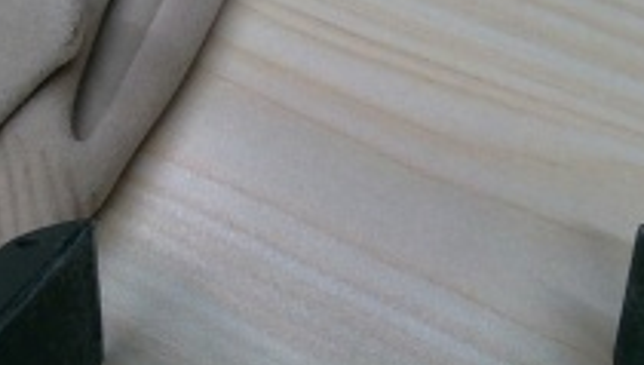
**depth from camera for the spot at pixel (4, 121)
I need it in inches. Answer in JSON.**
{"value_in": 4.8}

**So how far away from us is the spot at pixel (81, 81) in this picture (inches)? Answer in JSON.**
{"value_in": 5.2}

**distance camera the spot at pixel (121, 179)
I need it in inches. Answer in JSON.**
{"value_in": 4.8}

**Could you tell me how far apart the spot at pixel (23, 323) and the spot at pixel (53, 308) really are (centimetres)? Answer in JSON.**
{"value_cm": 0.7}

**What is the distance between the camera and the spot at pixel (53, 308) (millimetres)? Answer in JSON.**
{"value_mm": 74}

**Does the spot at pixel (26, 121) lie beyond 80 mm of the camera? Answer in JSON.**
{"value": true}

